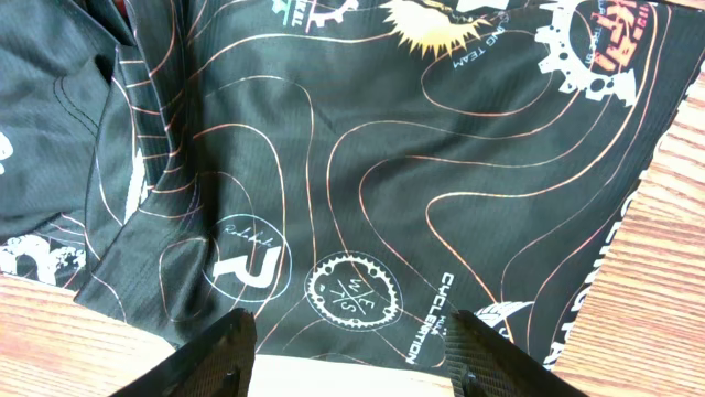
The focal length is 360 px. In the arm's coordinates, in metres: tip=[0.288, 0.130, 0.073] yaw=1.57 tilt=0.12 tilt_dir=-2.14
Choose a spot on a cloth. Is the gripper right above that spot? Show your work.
Cloth: pixel (366, 167)
Going straight down, the gripper lands at: (365, 227)
Error right in the image: about 0.000 m
Error up in the image: about 0.026 m
Image right, in the arm's axes = (cos(yaw), sin(yaw)) = (cos(1.57), sin(1.57)) = (0.001, 1.000)
Image up, in the arm's axes = (-sin(yaw), cos(yaw)) = (-1.000, 0.001)
Move = error right * image right + error up * image up = 0.000 * (0.001, 1.000) + 0.026 * (-1.000, 0.001) = (-0.026, 0.000) m
Goal = tip + move = (0.288, 0.130) + (-0.026, 0.000) = (0.262, 0.130) m
Length of the move = sqrt((-0.026)^2 + 0.000^2) = 0.026 m
Lined up (within 0.02 m)? 0.026 >= 0.02, so no
